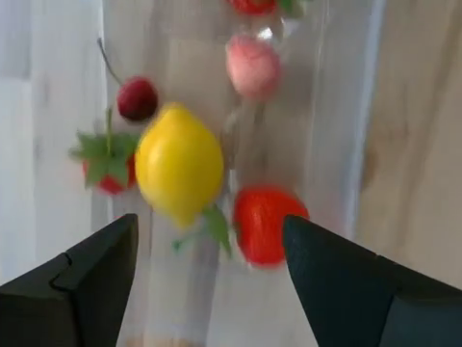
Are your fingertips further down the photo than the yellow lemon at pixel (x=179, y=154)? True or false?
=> True
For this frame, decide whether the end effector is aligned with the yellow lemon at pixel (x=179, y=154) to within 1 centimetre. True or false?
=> False
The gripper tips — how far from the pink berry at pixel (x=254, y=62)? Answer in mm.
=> Approximately 81 millimetres
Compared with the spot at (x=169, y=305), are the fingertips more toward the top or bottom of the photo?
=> Top
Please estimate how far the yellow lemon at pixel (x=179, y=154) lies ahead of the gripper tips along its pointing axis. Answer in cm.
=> Approximately 4.1 centimetres
